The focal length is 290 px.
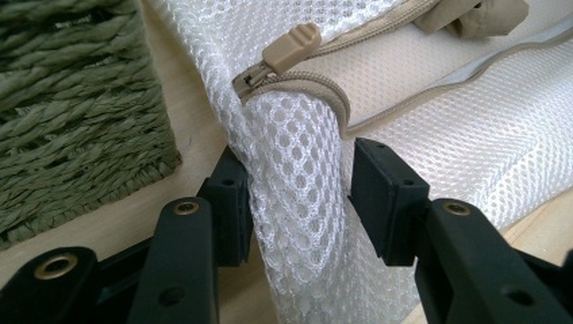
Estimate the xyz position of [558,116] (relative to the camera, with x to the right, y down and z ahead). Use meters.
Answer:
(0.143, -0.023, 0.151)

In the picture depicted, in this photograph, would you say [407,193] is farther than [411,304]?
No

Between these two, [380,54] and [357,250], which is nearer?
[357,250]

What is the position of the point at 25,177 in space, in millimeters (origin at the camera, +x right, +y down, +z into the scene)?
(-67, 4, 75)

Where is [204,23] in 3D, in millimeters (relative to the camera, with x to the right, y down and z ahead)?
(-30, -51, 107)

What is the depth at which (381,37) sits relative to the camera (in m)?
0.160

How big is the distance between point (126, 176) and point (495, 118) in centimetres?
16.6

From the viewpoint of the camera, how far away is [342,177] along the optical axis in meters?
0.099

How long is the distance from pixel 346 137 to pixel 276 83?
0.150 ft

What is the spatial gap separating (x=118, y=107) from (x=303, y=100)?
4.8 cm

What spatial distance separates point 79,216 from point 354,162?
0.327 feet

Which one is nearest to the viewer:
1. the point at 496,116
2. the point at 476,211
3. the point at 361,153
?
the point at 476,211

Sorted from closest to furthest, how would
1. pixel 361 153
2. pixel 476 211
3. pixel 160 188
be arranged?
pixel 476 211 < pixel 361 153 < pixel 160 188

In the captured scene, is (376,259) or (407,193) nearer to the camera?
(407,193)

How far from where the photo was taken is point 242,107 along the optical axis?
85 mm

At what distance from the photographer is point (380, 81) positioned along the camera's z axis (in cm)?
14.4

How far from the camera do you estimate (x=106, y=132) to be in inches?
3.08

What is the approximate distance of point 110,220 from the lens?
4.17 inches

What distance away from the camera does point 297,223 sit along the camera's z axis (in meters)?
0.078

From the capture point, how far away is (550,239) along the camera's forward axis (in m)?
0.140

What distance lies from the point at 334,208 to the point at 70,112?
0.230ft

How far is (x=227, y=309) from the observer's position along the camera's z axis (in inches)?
4.04
